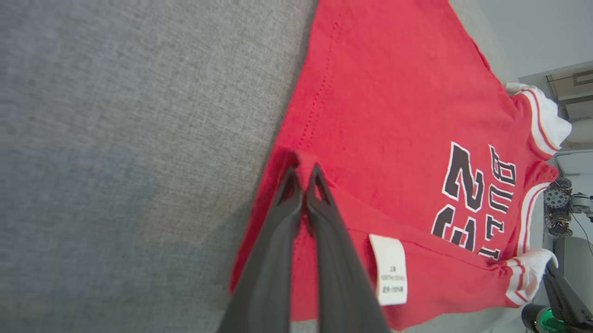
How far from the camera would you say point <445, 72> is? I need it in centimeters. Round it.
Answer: 17 cm
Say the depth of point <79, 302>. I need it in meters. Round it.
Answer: 0.07 m
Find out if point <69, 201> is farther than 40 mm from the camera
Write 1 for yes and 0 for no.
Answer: 1
